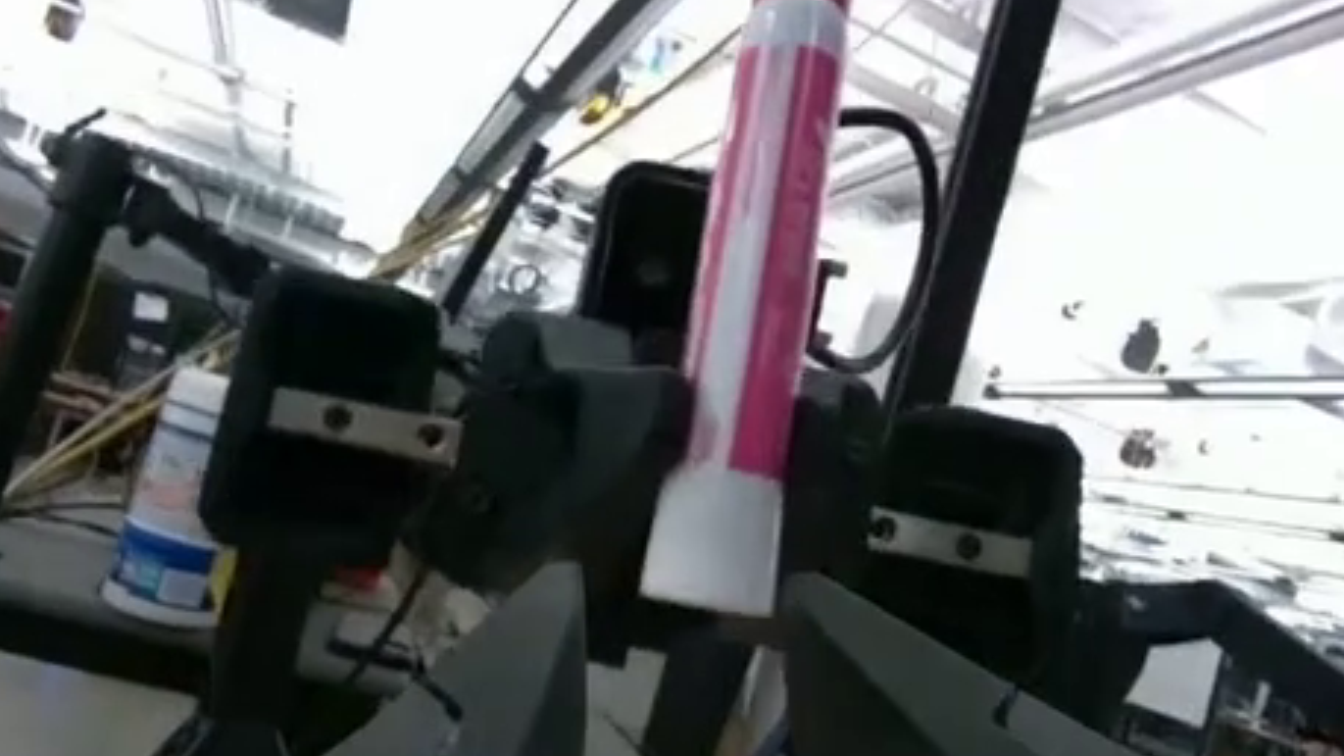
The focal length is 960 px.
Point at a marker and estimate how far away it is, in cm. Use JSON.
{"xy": [707, 569], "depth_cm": 12.9}
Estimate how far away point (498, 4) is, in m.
3.335
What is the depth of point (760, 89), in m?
0.136
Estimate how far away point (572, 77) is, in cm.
266.2
